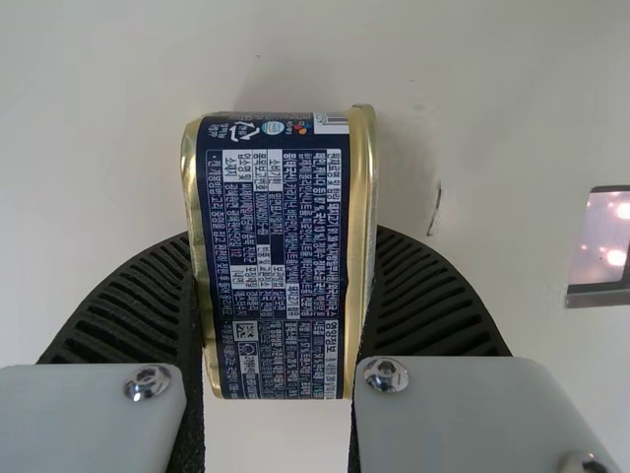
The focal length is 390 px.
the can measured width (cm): 5
